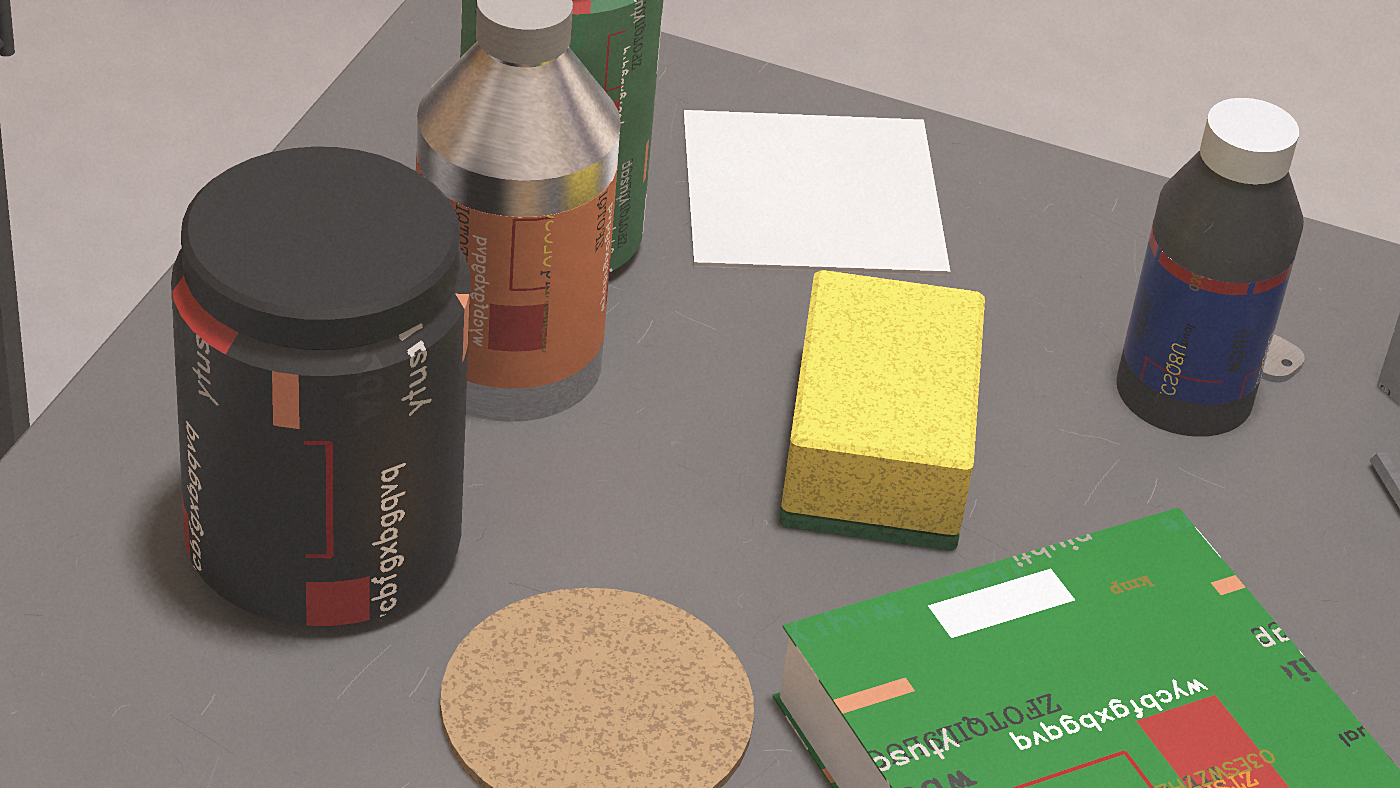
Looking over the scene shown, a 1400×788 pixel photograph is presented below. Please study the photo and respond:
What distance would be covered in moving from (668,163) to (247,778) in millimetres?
338

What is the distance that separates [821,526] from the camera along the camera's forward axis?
93.3 cm

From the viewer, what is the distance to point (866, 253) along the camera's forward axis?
1046mm

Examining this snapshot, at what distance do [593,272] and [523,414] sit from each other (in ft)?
0.190

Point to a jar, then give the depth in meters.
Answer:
(321, 384), 0.812 meters

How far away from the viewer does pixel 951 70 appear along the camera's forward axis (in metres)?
2.666

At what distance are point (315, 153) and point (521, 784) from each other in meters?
0.198

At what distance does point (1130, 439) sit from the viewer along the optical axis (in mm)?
983

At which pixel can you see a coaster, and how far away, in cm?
(596, 696), 86.7 cm

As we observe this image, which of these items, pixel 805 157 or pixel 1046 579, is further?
pixel 805 157

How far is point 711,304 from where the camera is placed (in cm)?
102.0

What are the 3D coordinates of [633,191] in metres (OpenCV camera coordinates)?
(-0.023, -0.071, 1.004)

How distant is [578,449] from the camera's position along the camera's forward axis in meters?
0.956

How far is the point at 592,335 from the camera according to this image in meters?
0.960

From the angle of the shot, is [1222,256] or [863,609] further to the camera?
[1222,256]

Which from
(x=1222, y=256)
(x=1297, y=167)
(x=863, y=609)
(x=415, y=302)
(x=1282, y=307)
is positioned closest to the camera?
(x=415, y=302)

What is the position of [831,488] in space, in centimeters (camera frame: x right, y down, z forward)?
(4.3, 3.1, 92.1)

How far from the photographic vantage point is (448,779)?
0.843 m

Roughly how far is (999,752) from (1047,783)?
17 millimetres
